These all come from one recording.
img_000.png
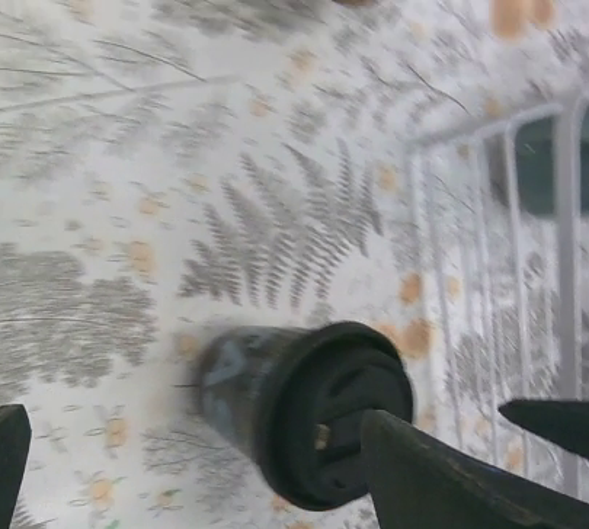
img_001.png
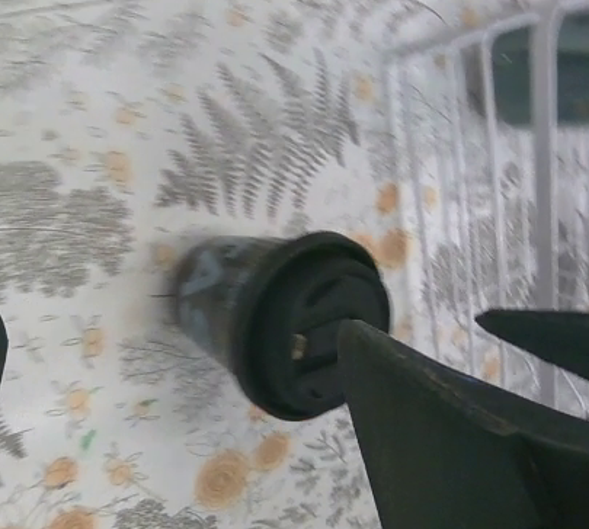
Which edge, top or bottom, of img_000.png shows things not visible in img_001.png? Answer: top
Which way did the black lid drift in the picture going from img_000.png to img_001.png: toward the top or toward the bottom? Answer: toward the top
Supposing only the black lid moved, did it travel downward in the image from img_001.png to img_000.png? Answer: yes
